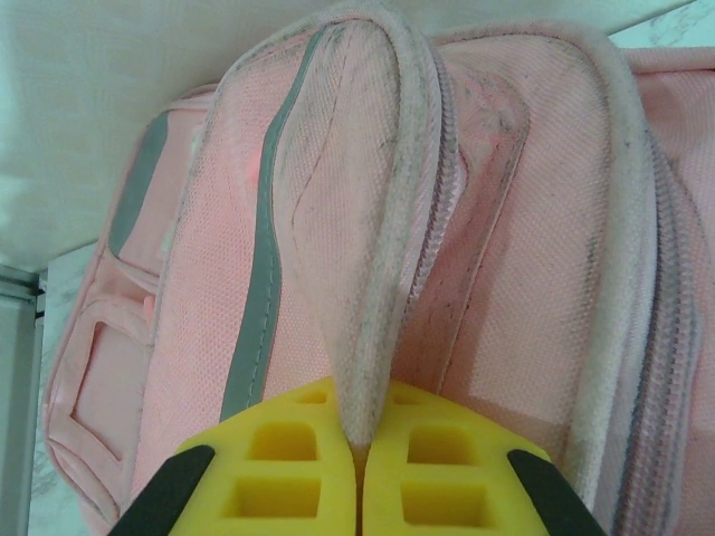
* **point column 142, row 86 range from camera (inches):** 12.3
* **true distance point column 155, row 260 to point column 25, row 165 (inches):** 6.8
* **point column 155, row 260 camera range (inches):** 11.8
* **distant one of point column 353, row 420, point column 25, row 165:** point column 25, row 165
* **lens-to-point column 86, row 97 distance (inches):** 12.2
